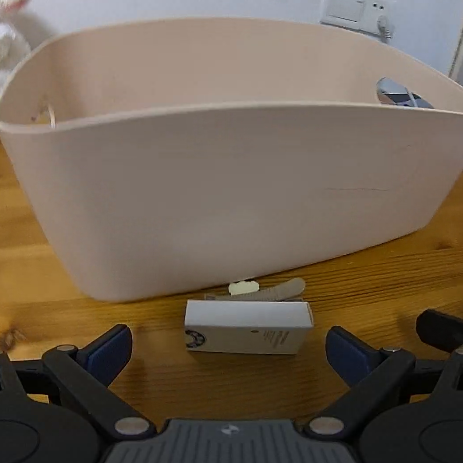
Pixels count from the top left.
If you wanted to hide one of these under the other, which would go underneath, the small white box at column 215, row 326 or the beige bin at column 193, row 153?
the small white box
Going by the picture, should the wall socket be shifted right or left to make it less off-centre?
left
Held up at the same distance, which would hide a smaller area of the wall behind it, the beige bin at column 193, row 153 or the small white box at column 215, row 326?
the small white box
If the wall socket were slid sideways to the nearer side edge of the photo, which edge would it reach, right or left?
right
